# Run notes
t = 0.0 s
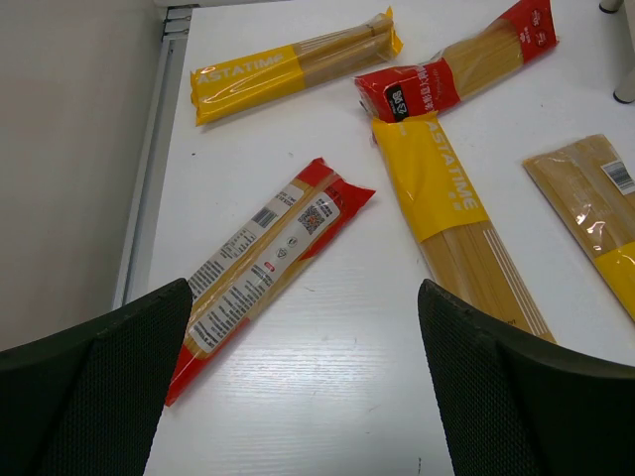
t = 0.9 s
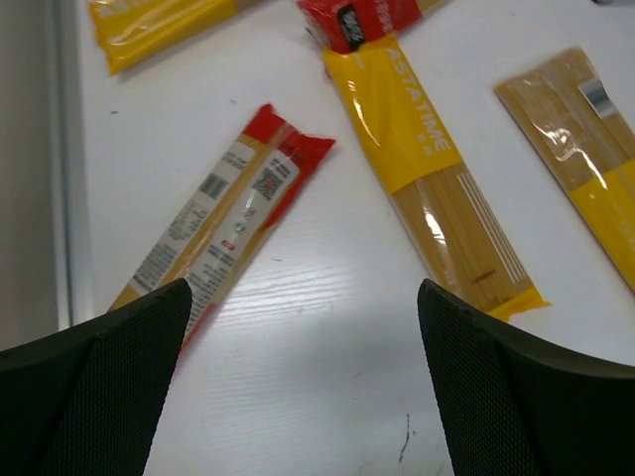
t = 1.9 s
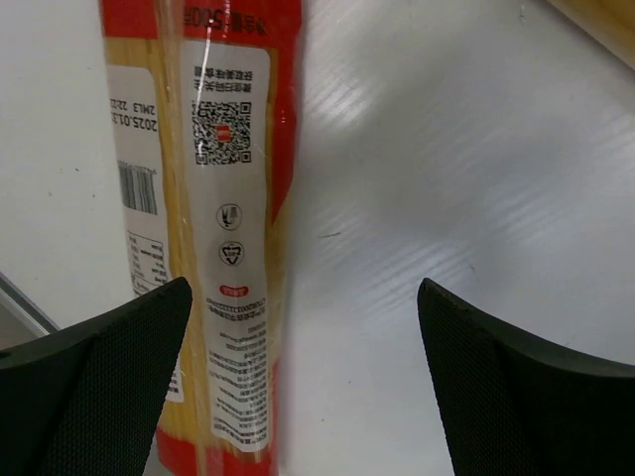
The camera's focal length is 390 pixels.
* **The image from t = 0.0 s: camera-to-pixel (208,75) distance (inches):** 19
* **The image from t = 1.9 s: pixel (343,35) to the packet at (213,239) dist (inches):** 4
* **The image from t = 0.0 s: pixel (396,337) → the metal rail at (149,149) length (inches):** 15
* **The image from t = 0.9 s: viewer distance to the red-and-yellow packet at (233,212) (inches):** 13
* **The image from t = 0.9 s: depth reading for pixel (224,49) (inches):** 16
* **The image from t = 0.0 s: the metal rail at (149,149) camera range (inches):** 20
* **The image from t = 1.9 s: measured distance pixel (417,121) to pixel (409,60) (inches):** 1
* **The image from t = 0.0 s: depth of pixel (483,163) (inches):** 18
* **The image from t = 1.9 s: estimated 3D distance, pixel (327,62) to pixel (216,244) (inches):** 3
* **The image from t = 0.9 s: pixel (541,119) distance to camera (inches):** 15
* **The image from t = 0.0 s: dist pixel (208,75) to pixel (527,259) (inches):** 17
